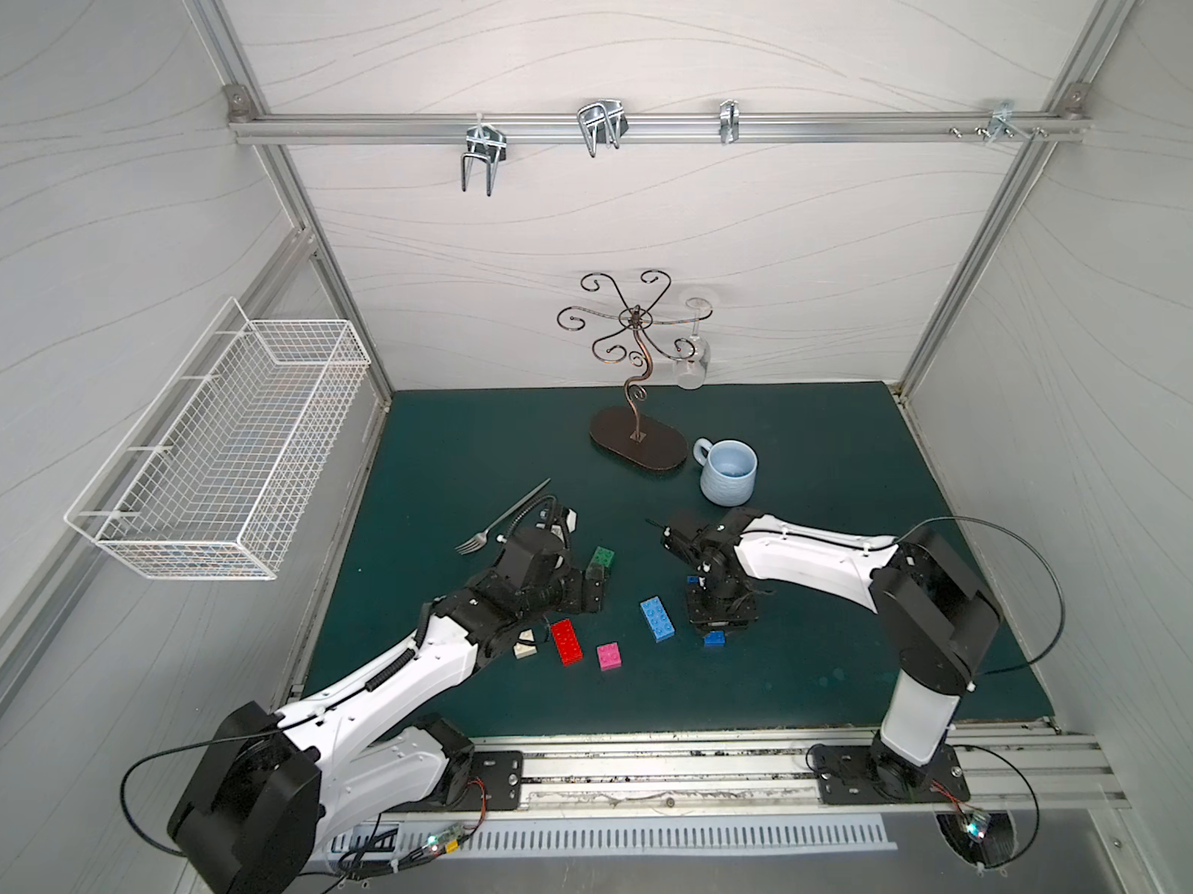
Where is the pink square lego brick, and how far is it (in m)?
(609, 655), 0.850 m
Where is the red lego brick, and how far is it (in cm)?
(571, 652), 85.0 cm
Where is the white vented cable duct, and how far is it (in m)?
(399, 839), 0.714 m
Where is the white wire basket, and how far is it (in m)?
(208, 481), 0.688 m
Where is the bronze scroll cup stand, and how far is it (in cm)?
(629, 438), 113.0 cm
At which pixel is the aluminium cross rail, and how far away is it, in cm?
(576, 126), 68.5 cm
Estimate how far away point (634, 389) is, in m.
1.04
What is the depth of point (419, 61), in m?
0.77
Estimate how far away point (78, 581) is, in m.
0.53
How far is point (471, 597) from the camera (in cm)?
61.8
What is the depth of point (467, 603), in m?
0.61
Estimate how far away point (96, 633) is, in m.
0.58
